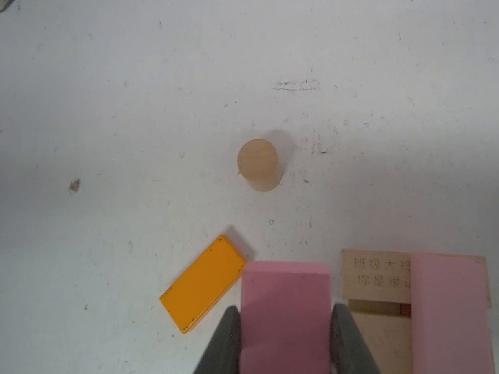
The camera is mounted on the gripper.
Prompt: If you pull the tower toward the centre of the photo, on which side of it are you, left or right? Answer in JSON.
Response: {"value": "left"}

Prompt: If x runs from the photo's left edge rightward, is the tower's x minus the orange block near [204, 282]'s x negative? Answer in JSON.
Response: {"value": "no"}

